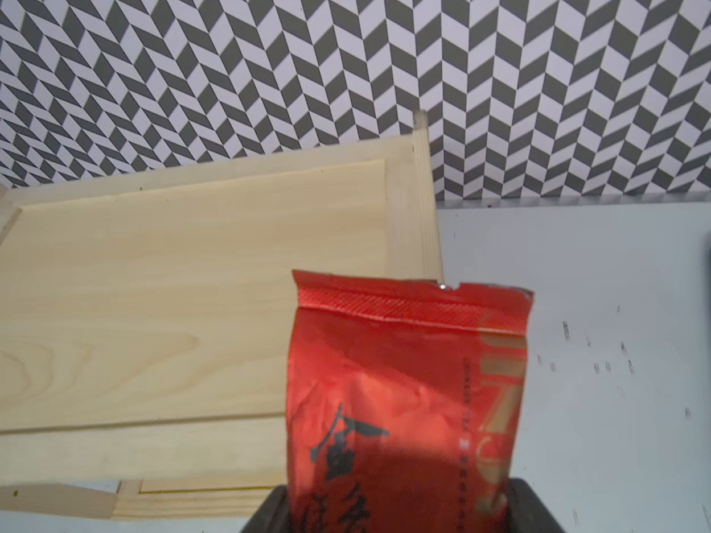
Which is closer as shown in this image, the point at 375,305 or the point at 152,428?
the point at 375,305

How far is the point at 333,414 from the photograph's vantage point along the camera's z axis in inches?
2.84

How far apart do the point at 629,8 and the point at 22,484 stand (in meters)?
0.502

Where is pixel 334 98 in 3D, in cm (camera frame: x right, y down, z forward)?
(-2.1, -17.1, 42.0)

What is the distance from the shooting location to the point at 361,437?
71 millimetres

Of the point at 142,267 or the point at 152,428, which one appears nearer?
the point at 152,428

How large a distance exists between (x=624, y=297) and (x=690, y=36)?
22.8 centimetres

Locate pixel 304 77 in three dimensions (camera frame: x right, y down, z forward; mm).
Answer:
(-52, -185, 406)

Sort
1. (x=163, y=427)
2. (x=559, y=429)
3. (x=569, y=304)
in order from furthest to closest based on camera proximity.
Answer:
1. (x=569, y=304)
2. (x=559, y=429)
3. (x=163, y=427)

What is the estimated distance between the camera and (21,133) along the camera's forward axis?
0.514 m

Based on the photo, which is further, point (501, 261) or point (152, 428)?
point (501, 261)

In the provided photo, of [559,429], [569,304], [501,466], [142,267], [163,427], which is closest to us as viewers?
[501,466]

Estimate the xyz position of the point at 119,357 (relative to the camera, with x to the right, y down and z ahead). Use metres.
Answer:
(-0.119, 0.043, 0.196)

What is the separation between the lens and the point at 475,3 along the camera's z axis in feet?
1.098

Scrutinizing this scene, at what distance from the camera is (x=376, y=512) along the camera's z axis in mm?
71

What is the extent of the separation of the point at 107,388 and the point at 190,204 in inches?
4.45

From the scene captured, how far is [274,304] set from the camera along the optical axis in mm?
198

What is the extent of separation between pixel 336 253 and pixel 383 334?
5.27 inches

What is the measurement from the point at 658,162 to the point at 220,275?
1.590 feet

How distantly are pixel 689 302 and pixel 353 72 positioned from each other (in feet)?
1.324

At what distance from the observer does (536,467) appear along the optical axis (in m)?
0.319

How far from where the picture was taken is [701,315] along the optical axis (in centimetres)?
36.4

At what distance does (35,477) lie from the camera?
6.50 inches
